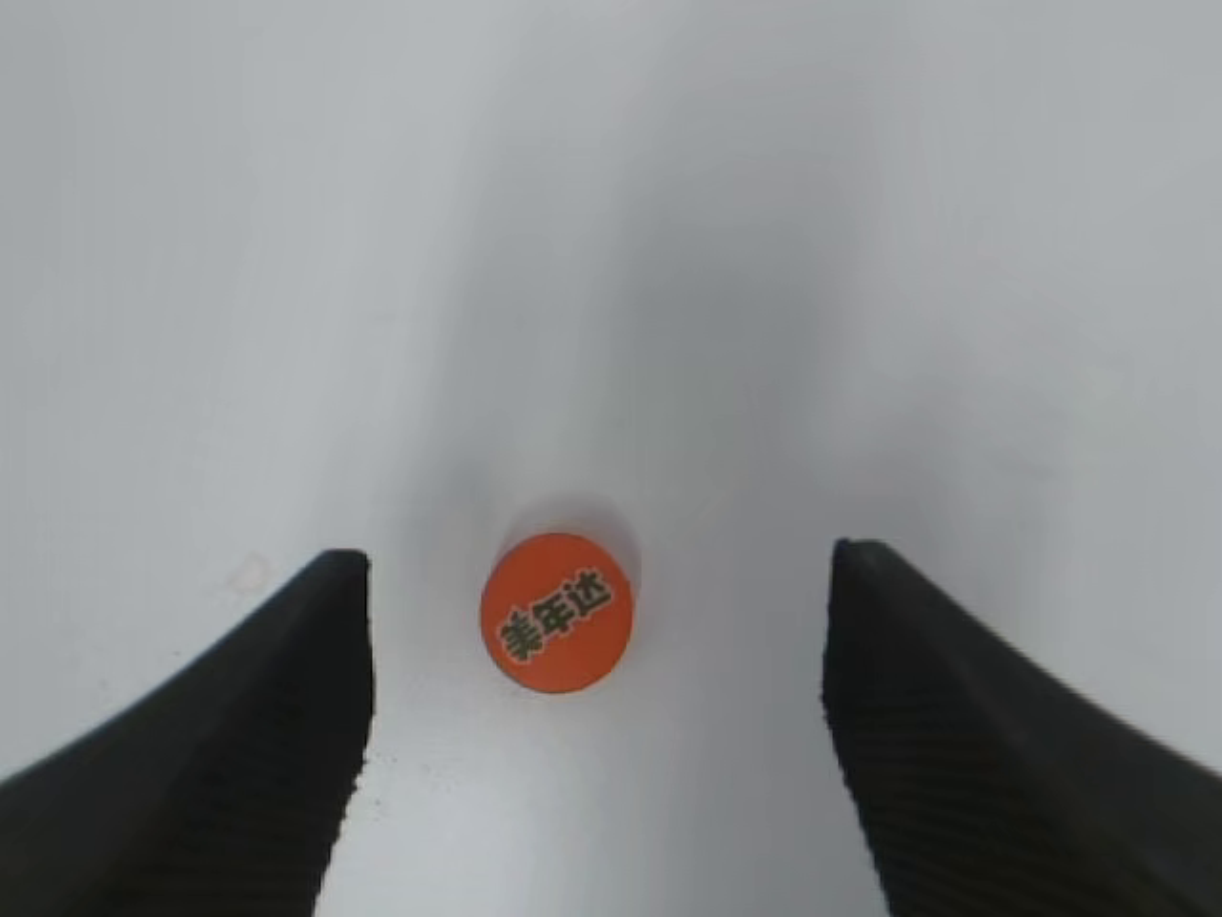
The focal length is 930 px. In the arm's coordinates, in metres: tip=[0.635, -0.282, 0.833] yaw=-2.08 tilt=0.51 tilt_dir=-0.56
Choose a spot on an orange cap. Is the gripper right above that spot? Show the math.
Orange cap: at (558, 597)
Spot straight below the gripper: (594, 582)
Error right in the picture ≈ -0.007 m
Error up in the picture ≈ -0.003 m
Picture right, in the arm's axes = (cos(yaw), sin(yaw)) = (cos(-2.08), sin(-2.08)) = (-0.487, -0.873)
Picture up, in the arm's axes = (-sin(yaw), cos(yaw)) = (0.873, -0.487)
Move = error right × picture right + error up × picture up = -0.007 × (-0.487, -0.873) + (-0.003) × (0.873, -0.487) = (0.001, 0.008) m
New position = tip + move = (0.635, -0.282) + (0.001, 0.008) = (0.636, -0.274) m
Length of the move = √(0.001² + 0.008²) = 0.008 m
Lined up (within 0.02 m)? 0.008 < 0.02, so yes
